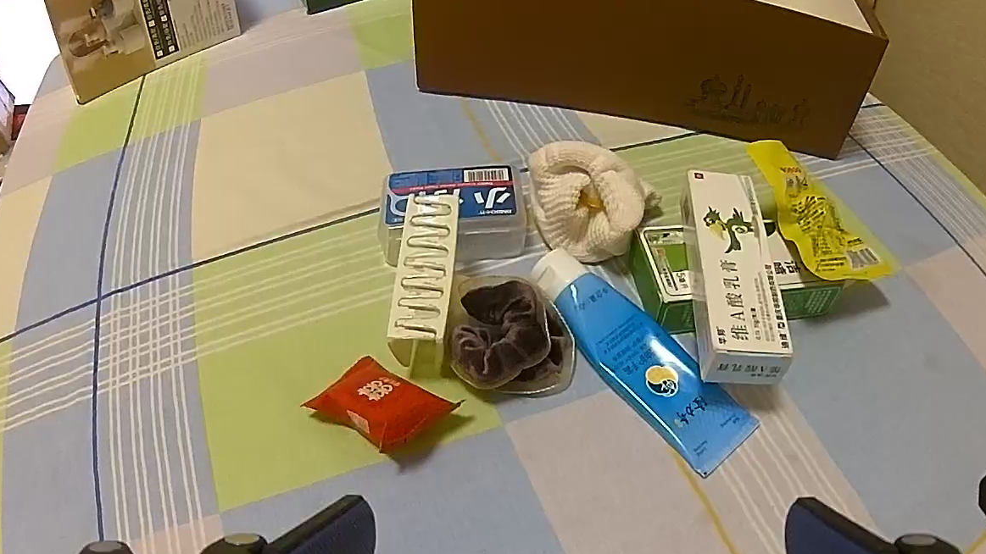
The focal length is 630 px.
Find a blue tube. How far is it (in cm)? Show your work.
Pixel: (646, 362)
Edges: (611, 389), (668, 332)
Apparent size = sqrt((668 - 611)^2 + (389 - 332)^2) = 81 px
True size: about 4.3 cm
Depth = focal length * true size / apparent size = 630 * 4.3 / 81 = 33.4 cm
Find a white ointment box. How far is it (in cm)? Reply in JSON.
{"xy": [737, 277], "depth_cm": 29.8}
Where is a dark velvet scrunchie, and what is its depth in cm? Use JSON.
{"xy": [506, 336], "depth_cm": 29.8}
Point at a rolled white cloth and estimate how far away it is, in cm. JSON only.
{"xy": [591, 201], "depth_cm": 35.1}
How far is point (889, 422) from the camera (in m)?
0.325
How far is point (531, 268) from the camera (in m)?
0.365
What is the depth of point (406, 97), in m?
0.456
